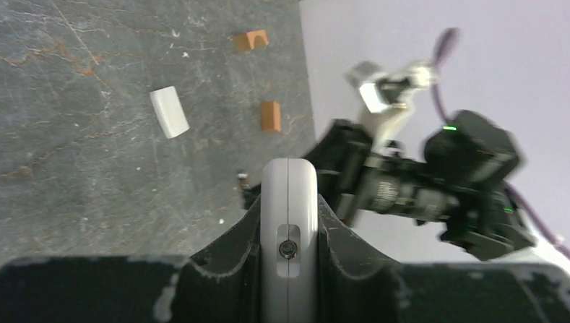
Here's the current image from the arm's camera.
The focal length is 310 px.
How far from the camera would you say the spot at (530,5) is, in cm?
69.2 cm or so.
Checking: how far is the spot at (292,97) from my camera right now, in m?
Around 0.693 m.
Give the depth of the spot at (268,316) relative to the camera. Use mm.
I'd say 81 mm.
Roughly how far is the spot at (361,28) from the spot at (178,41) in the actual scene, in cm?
I get 62.8 cm.
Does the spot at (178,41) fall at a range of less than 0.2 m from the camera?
No
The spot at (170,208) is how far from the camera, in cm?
Close to 31.2 cm.
